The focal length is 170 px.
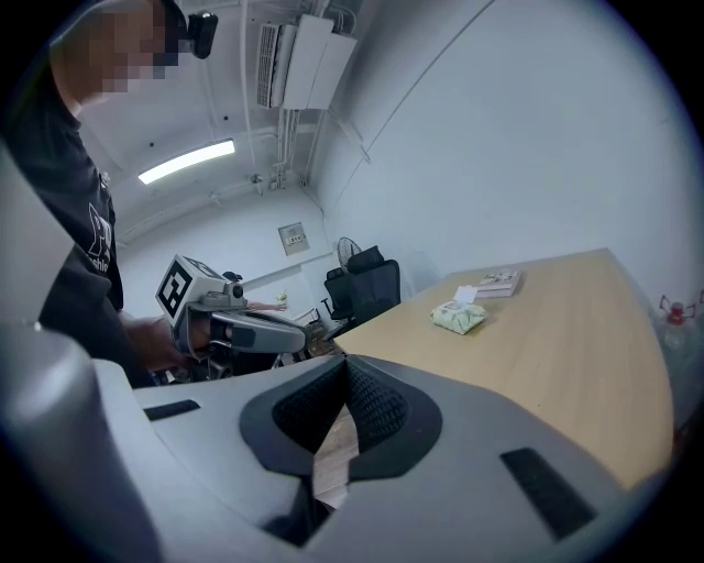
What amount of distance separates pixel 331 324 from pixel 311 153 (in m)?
3.07

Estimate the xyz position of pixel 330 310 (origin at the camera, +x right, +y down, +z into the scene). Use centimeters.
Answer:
(-36.5, 66.9, 309.7)

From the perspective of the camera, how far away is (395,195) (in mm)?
1436

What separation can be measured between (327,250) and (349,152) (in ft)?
6.13

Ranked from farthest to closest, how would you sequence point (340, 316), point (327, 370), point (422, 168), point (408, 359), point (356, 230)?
point (340, 316)
point (356, 230)
point (422, 168)
point (408, 359)
point (327, 370)

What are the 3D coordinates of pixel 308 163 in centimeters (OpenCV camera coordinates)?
(-73.3, -200.0, 258.6)

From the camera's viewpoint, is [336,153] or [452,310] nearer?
[452,310]

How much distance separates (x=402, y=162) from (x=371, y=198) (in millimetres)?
591

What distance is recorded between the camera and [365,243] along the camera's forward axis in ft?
7.28

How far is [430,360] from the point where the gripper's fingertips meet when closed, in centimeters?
39.9

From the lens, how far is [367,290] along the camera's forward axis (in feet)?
4.57

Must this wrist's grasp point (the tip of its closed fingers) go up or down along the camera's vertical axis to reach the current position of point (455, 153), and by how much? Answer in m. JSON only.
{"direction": "up", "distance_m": 0.834}

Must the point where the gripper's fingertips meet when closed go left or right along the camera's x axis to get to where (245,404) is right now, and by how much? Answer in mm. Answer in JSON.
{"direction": "left", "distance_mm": 33}

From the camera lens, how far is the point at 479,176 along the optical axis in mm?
753

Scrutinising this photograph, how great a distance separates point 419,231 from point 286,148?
2330 millimetres

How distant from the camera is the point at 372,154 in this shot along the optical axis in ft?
4.82

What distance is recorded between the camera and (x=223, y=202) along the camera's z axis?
8.414 ft

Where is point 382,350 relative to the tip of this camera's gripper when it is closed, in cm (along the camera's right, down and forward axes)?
(12.0, 20.7, 43.4)

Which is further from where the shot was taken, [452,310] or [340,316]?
[340,316]

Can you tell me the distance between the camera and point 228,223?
2.60m

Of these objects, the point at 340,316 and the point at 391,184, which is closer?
the point at 391,184

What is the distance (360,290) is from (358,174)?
54.78 inches

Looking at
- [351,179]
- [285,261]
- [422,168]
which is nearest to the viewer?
[422,168]

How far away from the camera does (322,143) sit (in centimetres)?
215.8

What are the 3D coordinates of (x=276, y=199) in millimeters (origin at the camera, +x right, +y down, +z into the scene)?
(-1448, -1506, 2973)

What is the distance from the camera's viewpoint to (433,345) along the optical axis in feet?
1.45

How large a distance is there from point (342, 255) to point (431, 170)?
1.43 m
